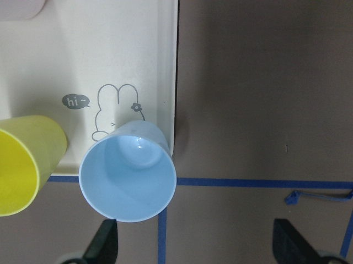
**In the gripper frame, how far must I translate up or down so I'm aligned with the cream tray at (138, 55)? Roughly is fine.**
12cm up

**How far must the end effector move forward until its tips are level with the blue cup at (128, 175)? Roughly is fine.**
approx. 10cm

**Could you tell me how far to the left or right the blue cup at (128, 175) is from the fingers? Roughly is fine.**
6cm left

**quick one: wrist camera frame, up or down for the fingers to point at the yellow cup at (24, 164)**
up

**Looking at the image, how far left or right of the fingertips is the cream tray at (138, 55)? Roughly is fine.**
5cm left

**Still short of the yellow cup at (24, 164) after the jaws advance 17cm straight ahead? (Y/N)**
N

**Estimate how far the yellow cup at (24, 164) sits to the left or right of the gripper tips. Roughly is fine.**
17cm left

